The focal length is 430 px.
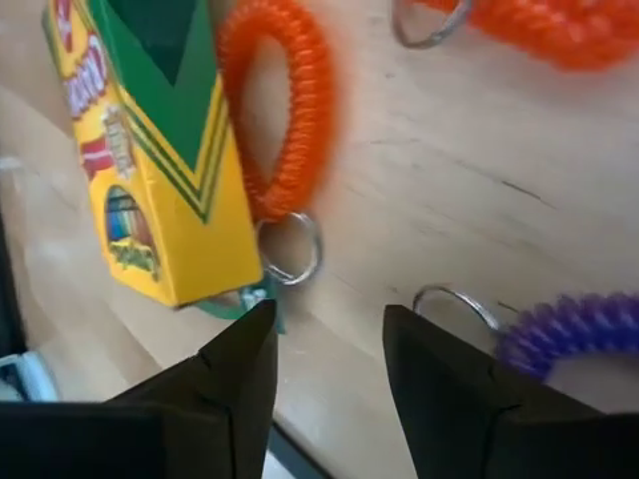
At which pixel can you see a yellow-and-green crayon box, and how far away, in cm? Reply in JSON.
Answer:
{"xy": [147, 147], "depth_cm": 10.5}

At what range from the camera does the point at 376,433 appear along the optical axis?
0.398ft

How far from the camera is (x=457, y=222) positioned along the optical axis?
91 millimetres

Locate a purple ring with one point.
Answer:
(611, 331)

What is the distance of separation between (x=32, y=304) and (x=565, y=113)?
43.7cm

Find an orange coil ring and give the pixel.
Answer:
(284, 113)

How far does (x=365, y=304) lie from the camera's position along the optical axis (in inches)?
4.39

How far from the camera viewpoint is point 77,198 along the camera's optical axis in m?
0.234

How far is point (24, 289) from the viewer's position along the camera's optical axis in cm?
38.6

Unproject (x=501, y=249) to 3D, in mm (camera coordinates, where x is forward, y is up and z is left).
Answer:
(86, -2, -35)

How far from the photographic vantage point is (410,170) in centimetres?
9.4

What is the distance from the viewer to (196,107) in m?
0.110

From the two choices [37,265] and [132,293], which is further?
[37,265]

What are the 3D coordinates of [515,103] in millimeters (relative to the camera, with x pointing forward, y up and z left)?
(78, 24, -34)

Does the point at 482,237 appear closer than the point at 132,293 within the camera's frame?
Yes

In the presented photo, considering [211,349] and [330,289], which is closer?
[211,349]

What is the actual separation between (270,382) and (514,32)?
0.077 meters

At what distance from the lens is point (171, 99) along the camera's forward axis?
0.351ft

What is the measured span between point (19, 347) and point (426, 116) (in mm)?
515

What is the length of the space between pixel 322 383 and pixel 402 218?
0.060 meters
